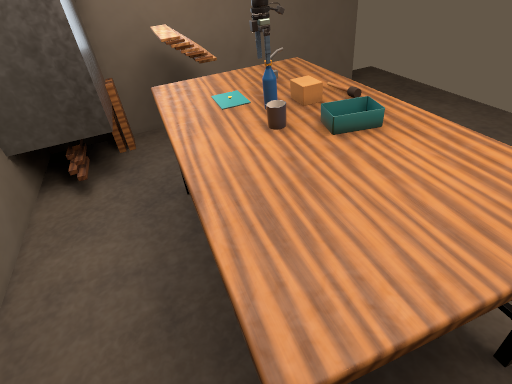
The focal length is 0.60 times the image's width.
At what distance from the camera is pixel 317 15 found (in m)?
3.322

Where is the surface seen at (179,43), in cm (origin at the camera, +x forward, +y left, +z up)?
(212.9, 52.1, 101.1)

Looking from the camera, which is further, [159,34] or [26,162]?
[26,162]

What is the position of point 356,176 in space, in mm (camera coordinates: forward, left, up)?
(945, -304, 47)

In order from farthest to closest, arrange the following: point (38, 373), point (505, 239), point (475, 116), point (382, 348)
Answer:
1. point (475, 116)
2. point (38, 373)
3. point (505, 239)
4. point (382, 348)

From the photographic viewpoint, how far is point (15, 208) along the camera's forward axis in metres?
2.102

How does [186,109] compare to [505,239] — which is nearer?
[505,239]

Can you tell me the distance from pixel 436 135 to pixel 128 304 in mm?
1569

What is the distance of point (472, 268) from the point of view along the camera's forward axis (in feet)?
2.115

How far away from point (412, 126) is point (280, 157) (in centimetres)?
52.2

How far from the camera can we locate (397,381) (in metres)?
1.188

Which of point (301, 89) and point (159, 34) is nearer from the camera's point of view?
point (301, 89)

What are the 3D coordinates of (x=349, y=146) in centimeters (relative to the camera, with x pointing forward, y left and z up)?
(109.3, -32.7, 15.9)

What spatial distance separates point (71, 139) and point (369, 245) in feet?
7.574

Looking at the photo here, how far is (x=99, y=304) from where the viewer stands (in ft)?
5.255

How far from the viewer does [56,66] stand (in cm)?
202.8

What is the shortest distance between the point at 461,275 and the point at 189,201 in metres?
1.837

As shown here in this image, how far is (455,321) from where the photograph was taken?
1.862ft

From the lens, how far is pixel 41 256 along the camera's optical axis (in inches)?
75.94

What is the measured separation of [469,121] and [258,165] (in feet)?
8.621

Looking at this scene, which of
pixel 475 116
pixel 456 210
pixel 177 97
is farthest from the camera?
pixel 475 116

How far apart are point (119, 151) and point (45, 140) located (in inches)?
29.43

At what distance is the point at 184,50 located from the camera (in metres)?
2.153
